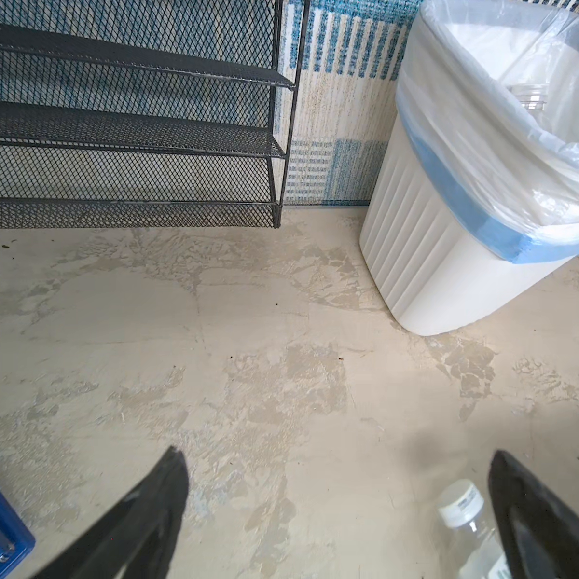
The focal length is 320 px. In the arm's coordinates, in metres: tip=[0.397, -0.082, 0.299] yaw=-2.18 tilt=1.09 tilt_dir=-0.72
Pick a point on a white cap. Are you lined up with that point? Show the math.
White cap: pixel (460, 501)
Going straight down, the gripper lands at: (275, 508)
Offset right in the picture ≈ 0.179 m
Offset up in the picture ≈ 0.003 m
Picture right, in the arm's axes = (cos(yaw), sin(yaw)) = (cos(-2.18), sin(-2.18)) = (-0.572, -0.820)
Picture up, in the arm's axes = (-sin(yaw), cos(yaw)) = (0.820, -0.572)
Move = offset right · picture right + offset up · picture up = 0.179 · (-0.572, -0.820) + 0.003 · (0.820, -0.572) = (-0.100, -0.148) m
Target = tip + move = (0.397, -0.082) + (-0.100, -0.148) = (0.297, -0.230) m
Distance to move = √((-0.100)² + (-0.148)²) = 0.179 m
Lined up (within 0.02 m)? 0.179 ≥ 0.02, so no
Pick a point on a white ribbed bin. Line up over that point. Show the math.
White ribbed bin: pixel (444, 282)
Going straight down, the gripper lands at: (275, 508)
Offset right in the picture ≈ 0.149 m
Offset up in the picture ≈ 0.181 m
Picture right, in the arm's axes = (cos(yaw), sin(yaw)) = (cos(-2.18), sin(-2.18)) = (-0.572, -0.820)
Picture up, in the arm's axes = (-sin(yaw), cos(yaw)) = (0.820, -0.572)
Move = offset right · picture right + offset up · picture up = 0.149 · (-0.572, -0.820) + 0.181 · (0.820, -0.572) = (0.063, -0.226) m
Target = tip + move = (0.397, -0.082) + (0.063, -0.226) = (0.460, -0.308) m
Distance to move = √(0.063² + (-0.226)²) = 0.235 m
Lined up to begin with (within 0.02 m)? 0.235 ≥ 0.02, so no
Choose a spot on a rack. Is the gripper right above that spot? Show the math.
Rack: pixel (122, 129)
Going straight down, the gripper lands at: (275, 508)
Offset right in the picture ≈ -0.222 m
Offset up in the picture ≈ 0.351 m
Picture right, in the arm's axes = (cos(yaw), sin(yaw)) = (cos(-2.18), sin(-2.18)) = (-0.572, -0.820)
Picture up, in the arm's axes = (-sin(yaw), cos(yaw)) = (0.820, -0.572)
Move = offset right · picture right + offset up · picture up = -0.222 · (-0.572, -0.820) + 0.351 · (0.820, -0.572) = (0.415, -0.019) m
Target = tip + move = (0.397, -0.082) + (0.415, -0.019) = (0.812, -0.101) m
Distance to move = √(0.415² + (-0.019)²) = 0.415 m
Lined up (within 0.02 m)? 0.415 ≥ 0.02, so no
